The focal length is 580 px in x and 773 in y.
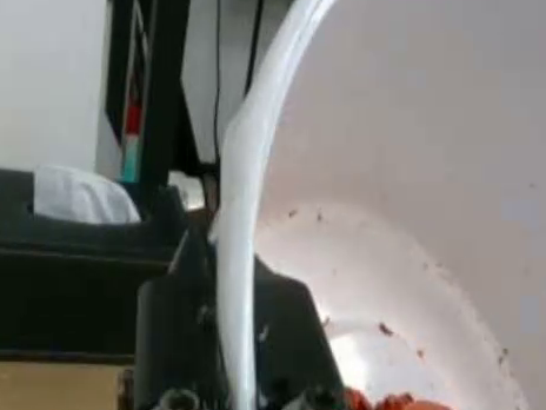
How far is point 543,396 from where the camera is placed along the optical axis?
249 mm

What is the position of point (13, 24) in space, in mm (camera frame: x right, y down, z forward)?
(-255, -135, 539)

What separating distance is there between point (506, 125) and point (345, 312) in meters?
0.079

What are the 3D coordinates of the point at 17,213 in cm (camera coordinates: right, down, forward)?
(-24.1, 0.5, 50.8)

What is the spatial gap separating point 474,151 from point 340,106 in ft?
0.195

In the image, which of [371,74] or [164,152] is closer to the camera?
[371,74]

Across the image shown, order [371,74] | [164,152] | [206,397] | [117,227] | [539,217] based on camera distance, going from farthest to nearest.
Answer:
[164,152], [117,227], [539,217], [371,74], [206,397]

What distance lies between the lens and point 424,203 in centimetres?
24.6

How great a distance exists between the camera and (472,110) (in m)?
0.234

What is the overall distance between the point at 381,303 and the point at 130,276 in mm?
327

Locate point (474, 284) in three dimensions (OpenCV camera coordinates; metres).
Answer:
(0.081, 0.025, 0.254)

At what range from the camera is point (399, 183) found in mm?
241

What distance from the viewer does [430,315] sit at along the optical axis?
248mm

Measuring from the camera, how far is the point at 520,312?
0.830 ft

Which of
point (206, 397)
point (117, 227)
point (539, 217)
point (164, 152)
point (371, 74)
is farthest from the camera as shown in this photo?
point (164, 152)

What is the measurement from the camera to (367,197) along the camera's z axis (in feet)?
0.790

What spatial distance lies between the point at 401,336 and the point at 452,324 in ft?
0.079

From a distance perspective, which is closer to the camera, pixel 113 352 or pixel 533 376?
pixel 533 376

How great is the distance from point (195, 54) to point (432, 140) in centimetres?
278.6

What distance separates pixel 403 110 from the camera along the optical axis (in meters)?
0.227

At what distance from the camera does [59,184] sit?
0.529 meters

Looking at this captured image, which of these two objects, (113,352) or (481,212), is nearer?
(481,212)
